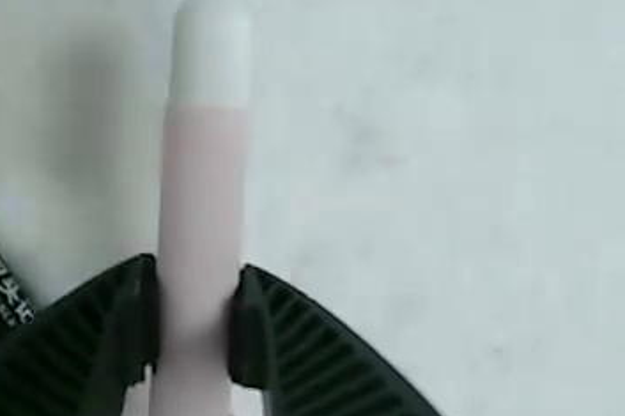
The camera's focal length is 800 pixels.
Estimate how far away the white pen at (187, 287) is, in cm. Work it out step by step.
Physical size ≈ 1.1 cm
Opposite edges: (159, 286), (232, 290)
Size in pixels = √((232 − 159)² + (290 − 286)²) = 73 px
Distance = focal length × physical size ÷ size in pixels = 800 × 1.1 ÷ 73 = 12.1 cm
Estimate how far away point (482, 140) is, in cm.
14.9
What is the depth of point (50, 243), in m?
0.148
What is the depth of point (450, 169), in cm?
14.9
